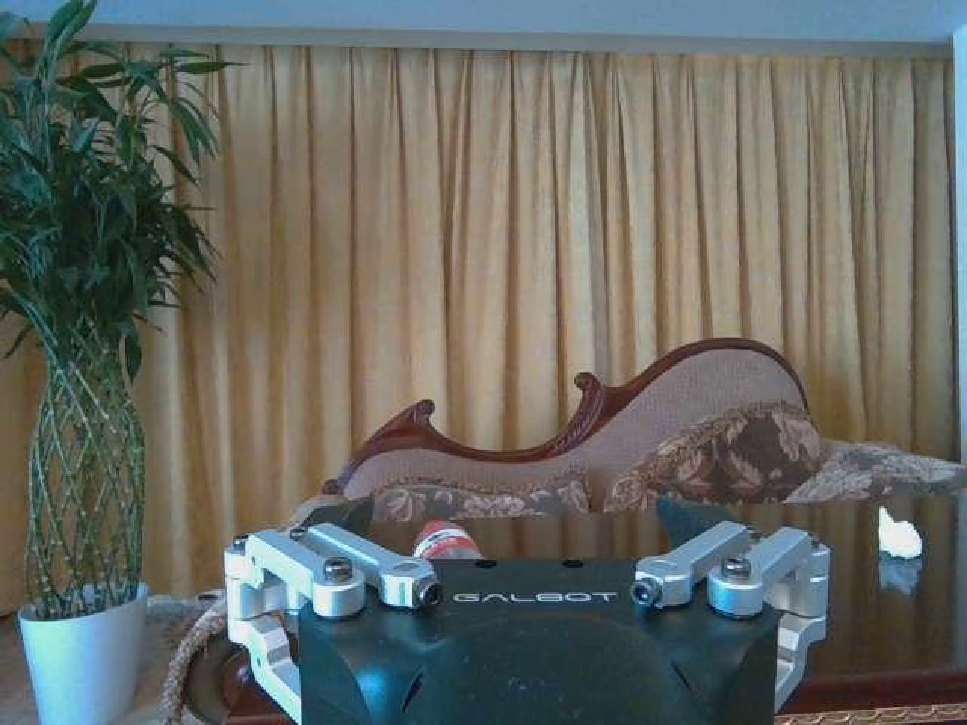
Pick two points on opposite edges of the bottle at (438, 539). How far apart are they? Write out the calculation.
Real size ≈ 5.6 cm
Opposite edges: (417, 539), (472, 539)
Size in the image = 472 − 417 = 55 px
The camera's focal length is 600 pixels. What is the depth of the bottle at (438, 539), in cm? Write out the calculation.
Depth = focal length × real size ÷ size in the image = 600 × 5.6 ÷ 55 = 61.1 cm
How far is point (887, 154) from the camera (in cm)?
276.4
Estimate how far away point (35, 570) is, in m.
1.69
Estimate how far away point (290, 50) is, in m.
2.48
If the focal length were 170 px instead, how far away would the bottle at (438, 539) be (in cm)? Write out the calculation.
Depth = focal length × real size ÷ size in the image = 170 × 5.6 ÷ 55 = 17.3 cm
